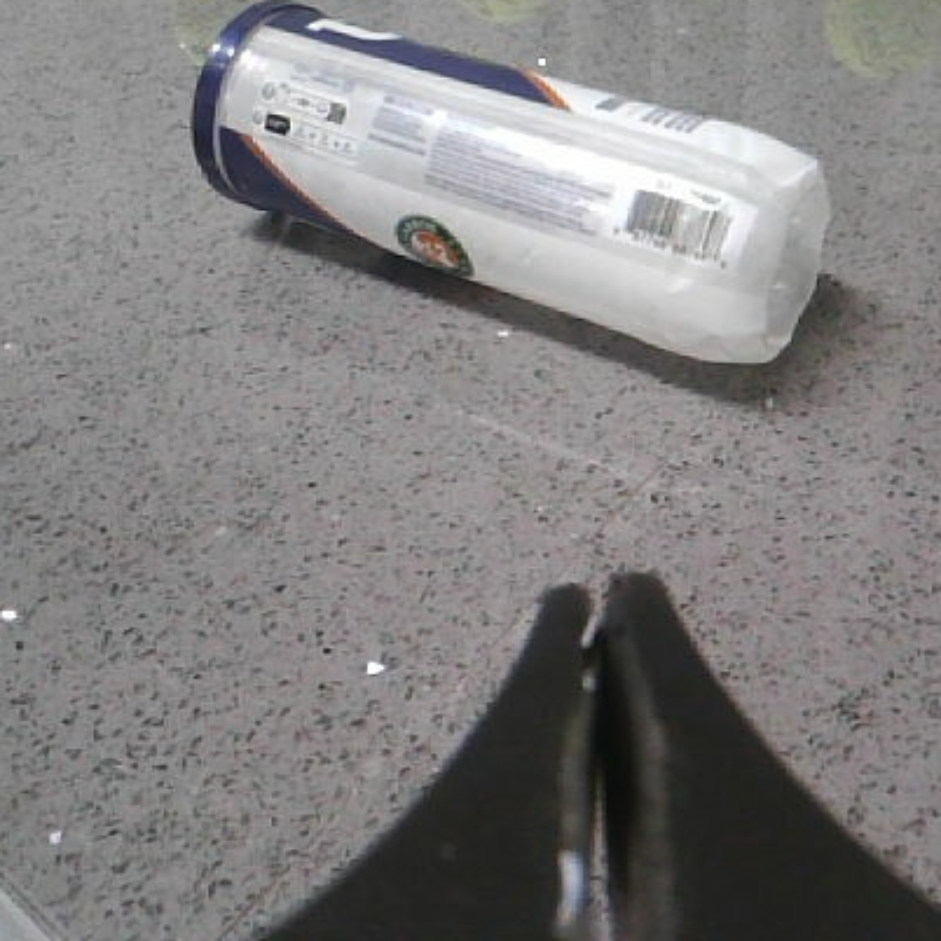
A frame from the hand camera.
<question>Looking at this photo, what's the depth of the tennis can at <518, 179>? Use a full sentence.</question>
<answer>The camera's distance to the tennis can at <518, 179> comes out to 361 millimeters.</answer>
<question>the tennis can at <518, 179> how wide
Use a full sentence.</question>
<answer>The real-world width of the tennis can at <518, 179> is close to 70 millimeters.</answer>
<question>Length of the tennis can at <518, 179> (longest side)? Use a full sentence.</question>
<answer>The longest measurement of the tennis can at <518, 179> is around 224 millimeters.</answer>
